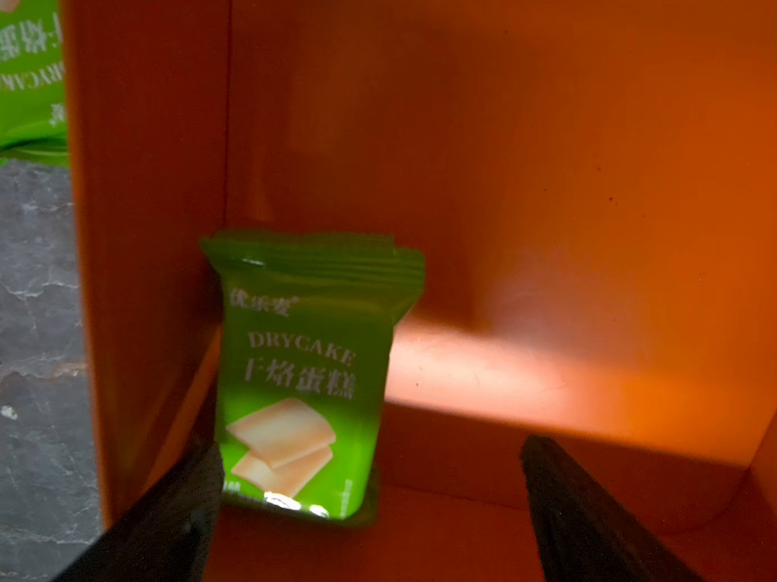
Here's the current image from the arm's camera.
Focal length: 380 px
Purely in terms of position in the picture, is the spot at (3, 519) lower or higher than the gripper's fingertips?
lower
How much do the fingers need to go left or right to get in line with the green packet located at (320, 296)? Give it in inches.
0.5 in to the left
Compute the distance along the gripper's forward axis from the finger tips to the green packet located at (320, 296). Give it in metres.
0.014 m
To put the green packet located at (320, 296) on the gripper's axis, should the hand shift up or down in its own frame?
up
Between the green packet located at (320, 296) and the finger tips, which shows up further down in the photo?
the finger tips
